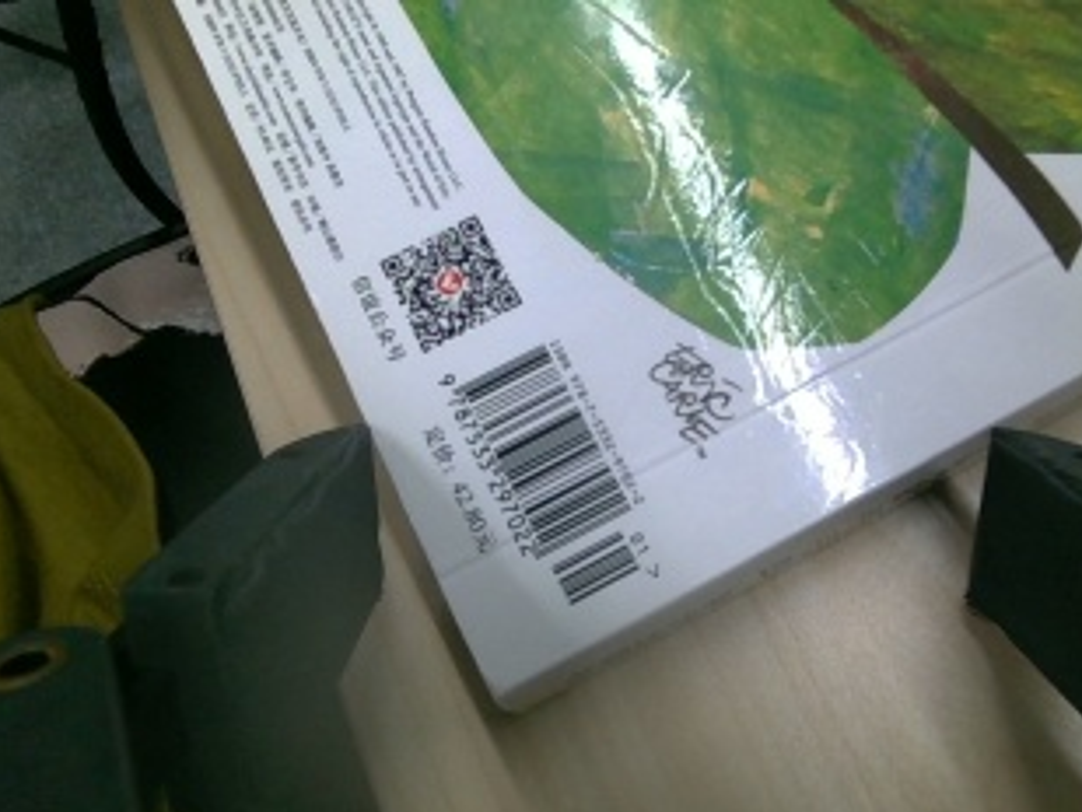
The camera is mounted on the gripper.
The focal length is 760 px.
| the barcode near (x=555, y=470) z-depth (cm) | 8.7 |
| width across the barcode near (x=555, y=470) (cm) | 1.2 |
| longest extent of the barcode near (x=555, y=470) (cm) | 2.2 |
